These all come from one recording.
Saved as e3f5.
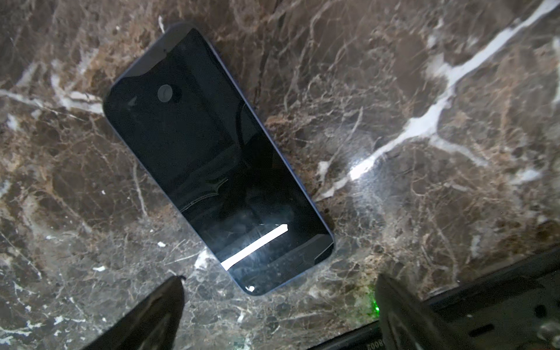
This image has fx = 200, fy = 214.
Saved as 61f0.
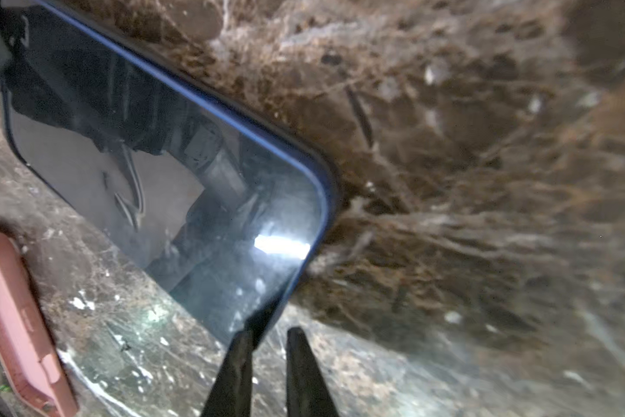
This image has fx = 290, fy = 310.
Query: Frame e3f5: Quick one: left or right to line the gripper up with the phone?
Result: left
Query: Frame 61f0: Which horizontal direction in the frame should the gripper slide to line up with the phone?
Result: left
